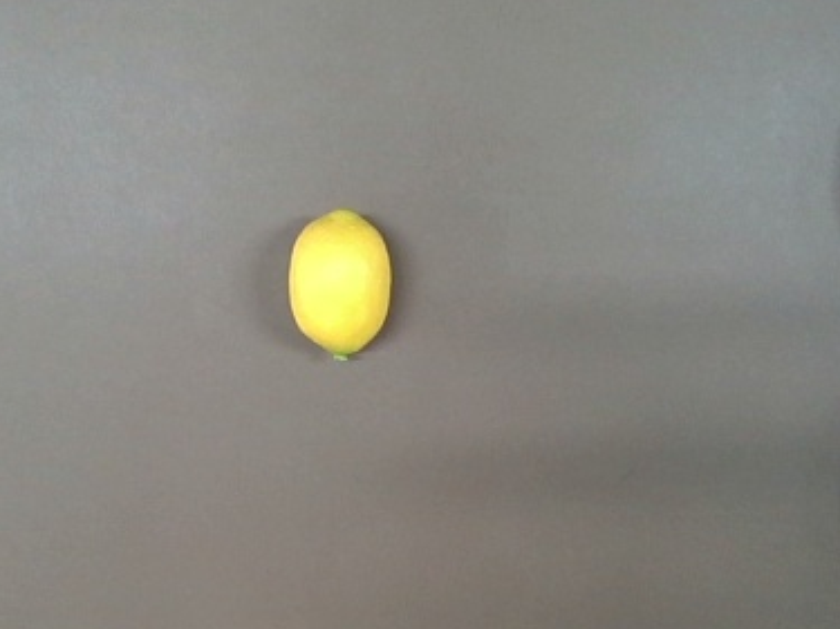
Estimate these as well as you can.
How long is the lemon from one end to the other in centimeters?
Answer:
8.9 cm
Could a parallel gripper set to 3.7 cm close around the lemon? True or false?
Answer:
false
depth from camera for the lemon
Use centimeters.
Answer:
50.9 cm
